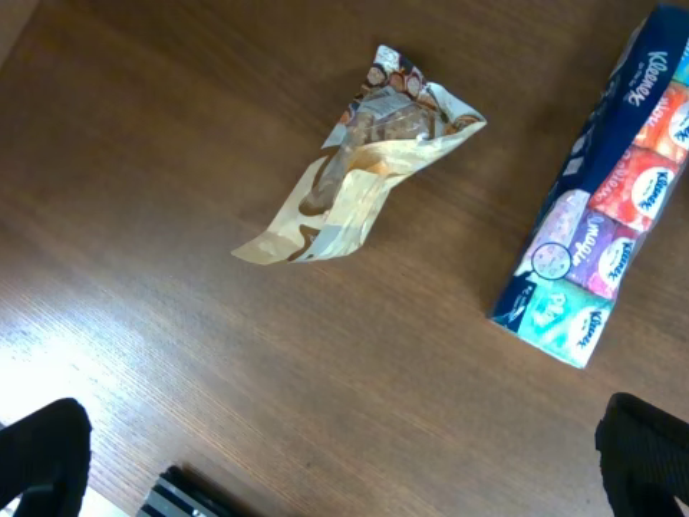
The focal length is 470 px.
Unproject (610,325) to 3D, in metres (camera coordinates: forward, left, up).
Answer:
(0.369, -0.217, -0.054)

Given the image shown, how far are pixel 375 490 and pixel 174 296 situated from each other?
24.5cm

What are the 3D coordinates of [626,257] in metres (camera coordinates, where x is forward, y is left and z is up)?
(0.317, -0.198, 0.001)

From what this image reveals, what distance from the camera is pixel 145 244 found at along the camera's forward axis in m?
0.439

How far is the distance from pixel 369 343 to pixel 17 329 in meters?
0.338

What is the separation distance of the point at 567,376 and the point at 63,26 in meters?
0.573

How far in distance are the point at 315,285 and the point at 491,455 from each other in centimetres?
20.5

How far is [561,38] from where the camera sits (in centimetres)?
39.1

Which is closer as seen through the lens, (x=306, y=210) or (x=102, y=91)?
(x=306, y=210)

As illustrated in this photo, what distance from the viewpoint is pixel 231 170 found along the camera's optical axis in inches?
16.96

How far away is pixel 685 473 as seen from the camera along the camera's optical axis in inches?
2.59

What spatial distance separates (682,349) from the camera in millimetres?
359

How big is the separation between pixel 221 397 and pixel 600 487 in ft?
1.067

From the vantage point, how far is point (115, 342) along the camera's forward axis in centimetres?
43.7

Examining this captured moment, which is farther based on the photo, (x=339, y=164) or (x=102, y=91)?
(x=102, y=91)

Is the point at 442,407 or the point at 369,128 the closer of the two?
the point at 369,128

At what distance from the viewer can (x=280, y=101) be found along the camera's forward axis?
42.8 cm

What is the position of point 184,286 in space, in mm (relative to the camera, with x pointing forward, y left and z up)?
(430, 145, -25)

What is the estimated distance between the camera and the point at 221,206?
43.0 cm

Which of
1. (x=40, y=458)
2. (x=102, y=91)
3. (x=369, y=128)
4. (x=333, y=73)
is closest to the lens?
(x=40, y=458)

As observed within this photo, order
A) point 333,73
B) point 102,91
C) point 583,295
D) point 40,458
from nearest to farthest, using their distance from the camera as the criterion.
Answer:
point 40,458 → point 583,295 → point 333,73 → point 102,91

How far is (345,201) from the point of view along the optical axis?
0.323m

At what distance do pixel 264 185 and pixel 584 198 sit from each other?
264mm
